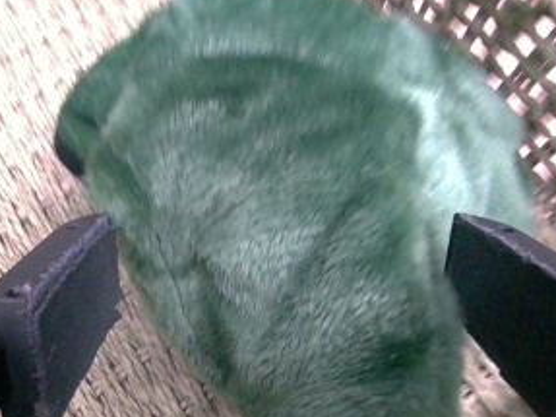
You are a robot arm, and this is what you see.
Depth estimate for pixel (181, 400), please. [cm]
16.1 cm
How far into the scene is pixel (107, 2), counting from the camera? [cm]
20.1 cm
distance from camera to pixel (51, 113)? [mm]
184 mm
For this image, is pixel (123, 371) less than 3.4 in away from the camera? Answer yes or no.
no
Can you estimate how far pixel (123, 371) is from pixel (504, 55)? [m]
0.186 m
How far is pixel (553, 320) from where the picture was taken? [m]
0.072 m
